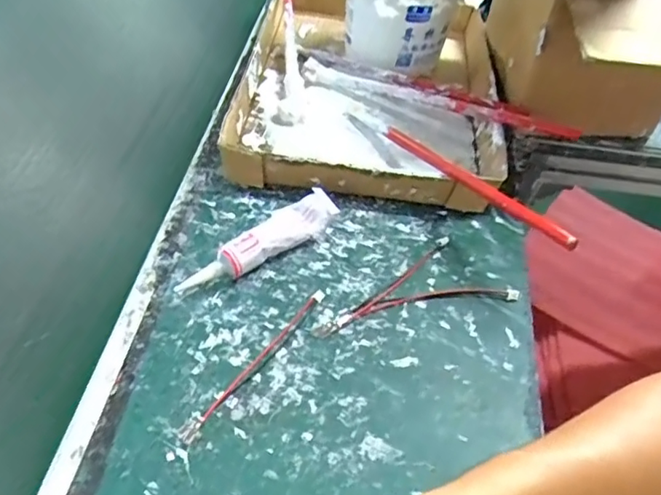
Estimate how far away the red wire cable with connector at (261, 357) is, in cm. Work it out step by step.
Edge pixels: (323, 292), (182, 441)
True span: about 13.5 cm
Apparent span = sqrt((323 - 182)^2 + (441 - 292)^2) = 205 px
Focal length: about 570 px
Depth = focal length * true span / apparent span = 570 * 13.5 / 205 = 37.5 cm
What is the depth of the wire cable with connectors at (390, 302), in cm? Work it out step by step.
Edge pixels: (312, 332), (520, 293)
True span: about 15.5 cm
Apparent span = sqrt((520 - 312)^2 + (332 - 293)^2) = 212 px
Depth = focal length * true span / apparent span = 570 * 15.5 / 212 = 41.7 cm
